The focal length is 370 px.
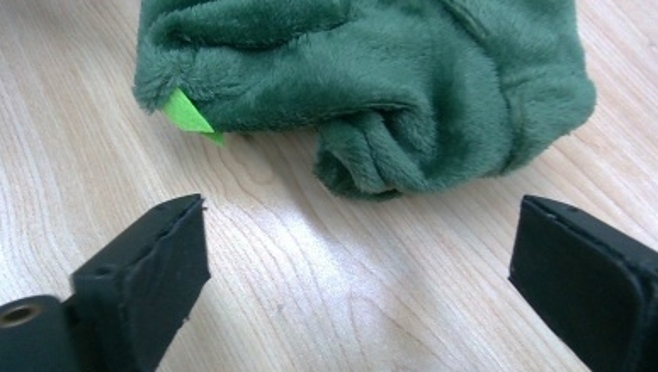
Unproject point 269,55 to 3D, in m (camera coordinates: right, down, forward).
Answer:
(-0.019, -0.042, 0.118)

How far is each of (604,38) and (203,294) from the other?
0.236 m

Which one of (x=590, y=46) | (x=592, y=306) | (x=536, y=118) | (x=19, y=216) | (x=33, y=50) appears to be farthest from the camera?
(x=590, y=46)

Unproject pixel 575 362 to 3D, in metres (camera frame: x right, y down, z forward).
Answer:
(0.089, 0.064, 0.133)

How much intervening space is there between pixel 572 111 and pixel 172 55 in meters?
0.125

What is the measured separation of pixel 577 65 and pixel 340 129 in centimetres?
8.3

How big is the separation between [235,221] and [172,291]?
65 mm

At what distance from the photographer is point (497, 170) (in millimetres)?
117

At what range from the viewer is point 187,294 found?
0.082m

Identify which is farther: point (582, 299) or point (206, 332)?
point (206, 332)

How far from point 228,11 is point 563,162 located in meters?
0.153

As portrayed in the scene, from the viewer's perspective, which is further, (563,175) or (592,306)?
(563,175)

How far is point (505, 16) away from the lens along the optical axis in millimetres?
116

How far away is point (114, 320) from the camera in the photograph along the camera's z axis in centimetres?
6.0

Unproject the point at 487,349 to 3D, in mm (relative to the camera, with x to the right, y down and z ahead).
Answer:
(56, 58, 131)

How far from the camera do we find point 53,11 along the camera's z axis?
0.544 ft

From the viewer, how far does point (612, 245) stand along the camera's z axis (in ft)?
0.222

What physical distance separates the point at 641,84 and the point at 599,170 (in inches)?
2.51

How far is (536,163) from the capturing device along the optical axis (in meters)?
0.164

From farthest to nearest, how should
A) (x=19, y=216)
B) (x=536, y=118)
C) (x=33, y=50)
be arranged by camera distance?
(x=33, y=50) → (x=19, y=216) → (x=536, y=118)

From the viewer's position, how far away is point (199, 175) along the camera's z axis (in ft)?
0.475

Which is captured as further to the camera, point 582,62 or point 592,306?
point 582,62

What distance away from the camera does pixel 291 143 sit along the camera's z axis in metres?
0.154
